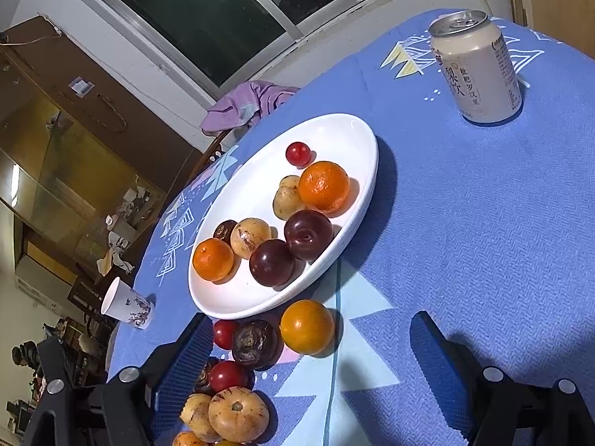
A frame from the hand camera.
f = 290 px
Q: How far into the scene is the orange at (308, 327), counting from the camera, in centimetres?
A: Close to 17.9 centimetres.
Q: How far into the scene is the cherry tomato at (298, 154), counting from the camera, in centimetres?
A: Close to 32.9 centimetres.
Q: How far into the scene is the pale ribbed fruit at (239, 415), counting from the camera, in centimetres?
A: Close to 17.0 centimetres.
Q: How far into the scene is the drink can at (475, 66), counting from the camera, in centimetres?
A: Close to 16.3 centimetres.
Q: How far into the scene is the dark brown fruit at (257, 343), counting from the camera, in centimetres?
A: Close to 21.4 centimetres.
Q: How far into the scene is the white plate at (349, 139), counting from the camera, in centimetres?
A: Close to 29.4 centimetres.
